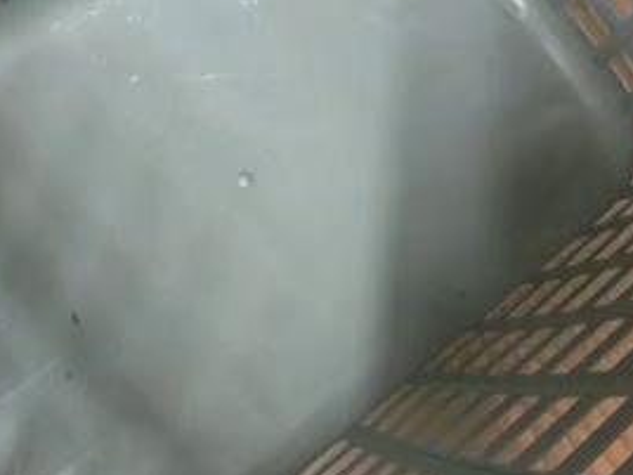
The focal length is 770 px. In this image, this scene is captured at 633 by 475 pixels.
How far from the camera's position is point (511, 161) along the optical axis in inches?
15.06

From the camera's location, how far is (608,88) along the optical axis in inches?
15.36

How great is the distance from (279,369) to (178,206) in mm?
85

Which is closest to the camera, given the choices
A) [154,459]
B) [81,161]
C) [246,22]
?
[154,459]

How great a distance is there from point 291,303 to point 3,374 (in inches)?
4.76

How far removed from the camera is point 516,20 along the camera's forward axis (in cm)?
40.0

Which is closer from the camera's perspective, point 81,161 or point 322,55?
point 81,161

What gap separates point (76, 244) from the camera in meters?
0.347

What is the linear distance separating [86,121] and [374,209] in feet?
0.434

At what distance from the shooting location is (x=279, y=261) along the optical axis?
0.358 meters

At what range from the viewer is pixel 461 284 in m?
0.366

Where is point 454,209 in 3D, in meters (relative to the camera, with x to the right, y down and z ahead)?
(0.068, -0.014, 0.374)

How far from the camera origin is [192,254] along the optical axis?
1.157 feet

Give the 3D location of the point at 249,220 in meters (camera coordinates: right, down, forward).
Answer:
(-0.029, -0.007, 0.360)

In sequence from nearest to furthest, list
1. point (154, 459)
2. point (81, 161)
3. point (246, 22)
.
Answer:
point (154, 459) → point (81, 161) → point (246, 22)

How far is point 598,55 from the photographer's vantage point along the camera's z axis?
387 mm

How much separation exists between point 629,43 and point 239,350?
0.238m

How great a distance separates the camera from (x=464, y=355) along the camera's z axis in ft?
1.023

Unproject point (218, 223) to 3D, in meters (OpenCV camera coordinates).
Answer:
(-0.042, -0.005, 0.358)

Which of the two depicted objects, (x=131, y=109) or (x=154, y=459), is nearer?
(x=154, y=459)

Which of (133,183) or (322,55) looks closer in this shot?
(133,183)

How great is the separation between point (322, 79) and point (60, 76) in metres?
0.115

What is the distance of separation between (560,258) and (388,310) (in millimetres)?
84
